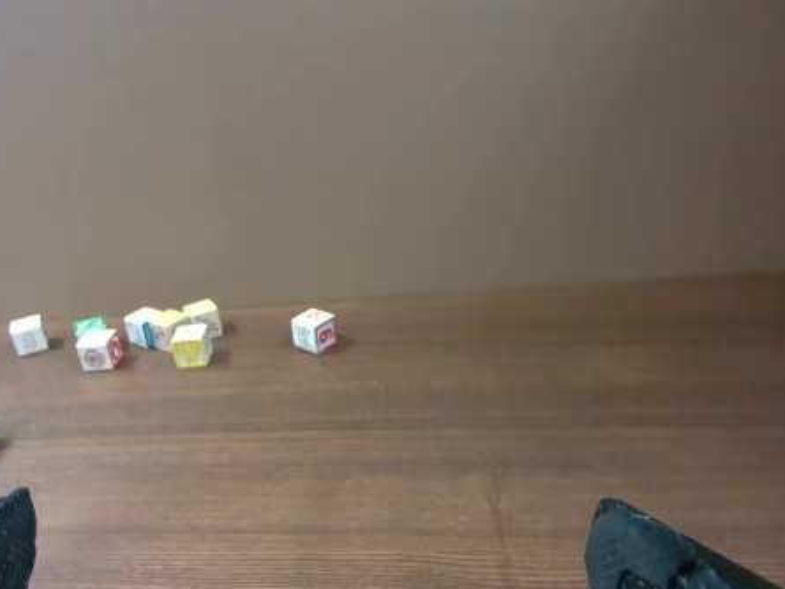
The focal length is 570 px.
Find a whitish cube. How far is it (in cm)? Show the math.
Location: (99, 350)
Edge pixels: (78, 351), (122, 347)
Span in pixels = √((122 - 78)² + (351 - 347)²) = 44 px
Physical span ≈ 4.0 cm
Distance = focal length × physical span / span in pixels = 570 × 4.0 / 44 = 51.8 cm
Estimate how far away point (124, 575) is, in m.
0.324
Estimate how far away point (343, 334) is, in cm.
56.7
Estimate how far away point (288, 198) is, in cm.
60.4
